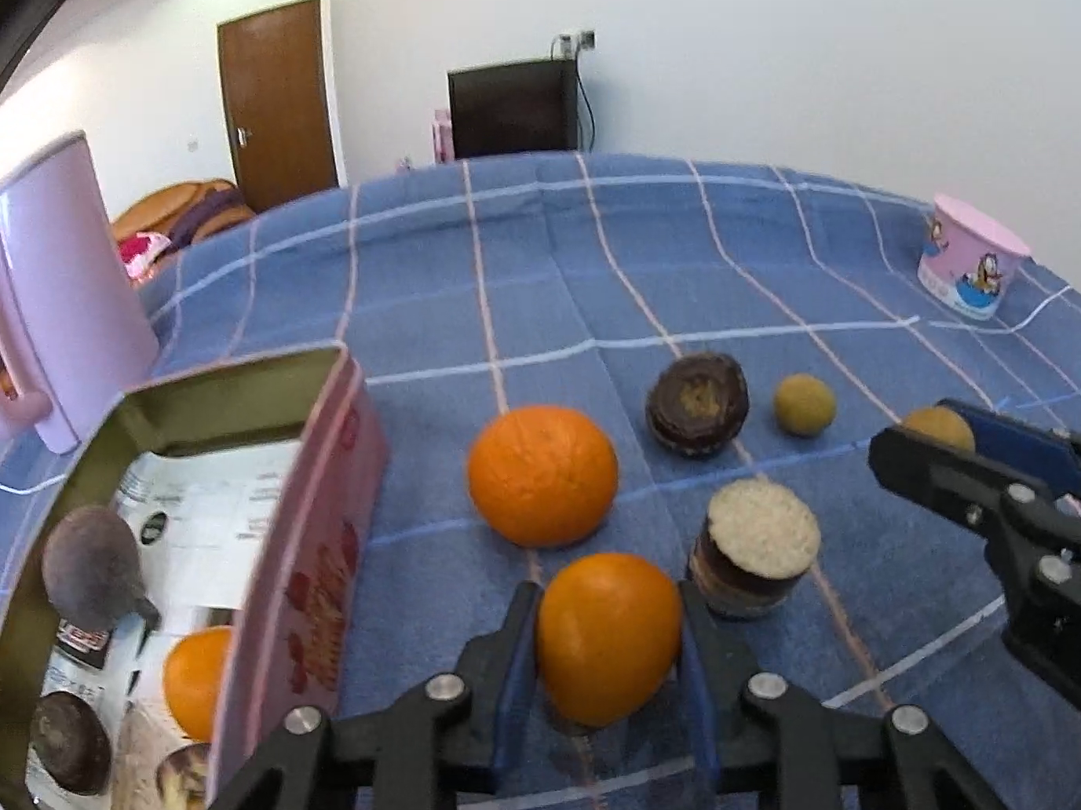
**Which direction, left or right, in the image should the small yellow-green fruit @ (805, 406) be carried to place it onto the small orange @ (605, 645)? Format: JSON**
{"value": "left"}

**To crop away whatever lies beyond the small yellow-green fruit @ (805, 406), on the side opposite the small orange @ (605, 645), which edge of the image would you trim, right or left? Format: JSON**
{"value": "right"}

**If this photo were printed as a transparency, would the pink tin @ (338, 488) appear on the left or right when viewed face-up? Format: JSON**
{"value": "left"}

